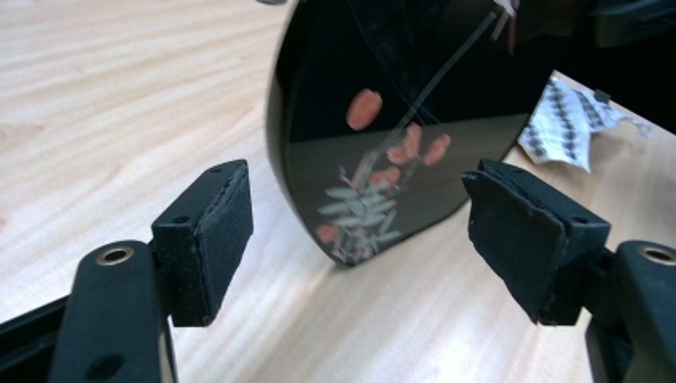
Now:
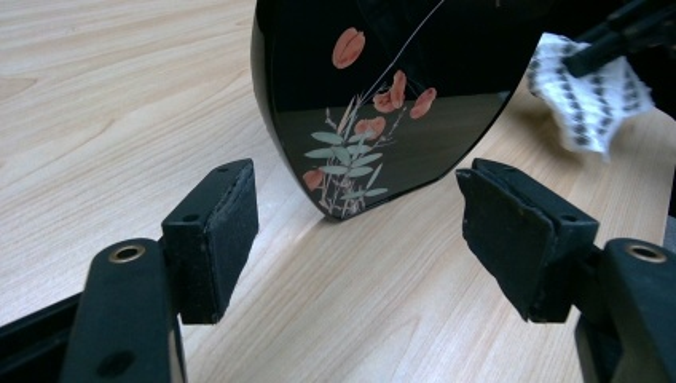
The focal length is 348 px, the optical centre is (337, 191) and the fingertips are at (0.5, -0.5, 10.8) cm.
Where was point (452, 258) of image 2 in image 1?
[468, 302]
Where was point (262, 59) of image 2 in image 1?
[278, 115]
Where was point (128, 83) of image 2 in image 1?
[134, 126]
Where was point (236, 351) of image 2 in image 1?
out of view
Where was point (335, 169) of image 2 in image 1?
[349, 221]
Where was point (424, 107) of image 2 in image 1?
[438, 153]
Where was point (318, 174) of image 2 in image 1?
[331, 228]
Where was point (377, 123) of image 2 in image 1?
[391, 174]
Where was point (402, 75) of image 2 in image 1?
[417, 127]
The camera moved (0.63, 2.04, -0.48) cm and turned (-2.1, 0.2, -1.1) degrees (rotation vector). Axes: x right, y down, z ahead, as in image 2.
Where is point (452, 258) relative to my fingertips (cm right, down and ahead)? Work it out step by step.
Same point in image 1: (468, 302)
Lens distortion: small
Without the rotation = (468, 302) rotated by (2.1, -0.2, 1.1) degrees = (463, 290)
Shift in y = 290 - 258 = 32 px
Pixels from centre = 290 - 191 = 99 px
Depth = (focal length · move down - pixels from centre · move ahead) / shift = (348 · 2.04 - 99 · (-0.48)) / 32 = (709.92 - (-47.52)) / 32 = 757.44 / 32 = 23.7 cm
Right of the camera = (x - centre x) · depth / focal length = (452 - 337) · 23.7 / 348 = 7.8 cm
Down from the camera = (y - centre y) · depth / focal length = (258 - 191) · 23.7 / 348 = 4.6 cm
From the fingertips = (right, down, depth) - fingertips = (7.8, 4.6, 23.7) - (0.5, -0.5, 10.8) = (7.3, 5.1, 12.9) cm
Between the fingers? no
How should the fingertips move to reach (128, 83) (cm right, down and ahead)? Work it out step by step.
Same point in image 1: (134, 126)
Lens distortion: small
Without the rotation = (134, 126) rotated by (2.1, -0.2, 1.1) degrees = (132, 109)
Shift in y = 109 - 83 = 26 px
Pixels from centre = 109 - 191 = -82 px
Depth = (focal length · move down - pixels from centre · move ahead) / shift = (348 · 2.04 - (-82) · (-0.48)) / 26 = (709.92 - 39.36) / 26 = 670.56 / 26 = 25.8 cm
Right of the camera ≈ -15.7 cm
Down from the camera ≈ -8.1 cm
From the fingertips = (right, down, depth) - fingertips = (-15.7, -8.1, 25.8) - (0.5, -0.5, 10.8) = (-16.2, -7.6, 15.0) cm
Between the fingers? no
